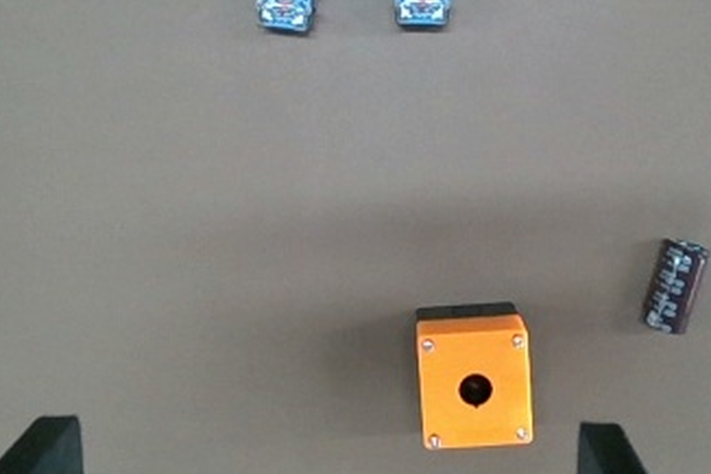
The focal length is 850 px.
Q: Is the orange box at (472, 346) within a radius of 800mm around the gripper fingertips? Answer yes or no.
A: yes
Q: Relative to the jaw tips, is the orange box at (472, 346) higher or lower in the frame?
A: higher
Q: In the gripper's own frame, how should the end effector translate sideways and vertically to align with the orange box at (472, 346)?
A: right: 65mm / down: 121mm
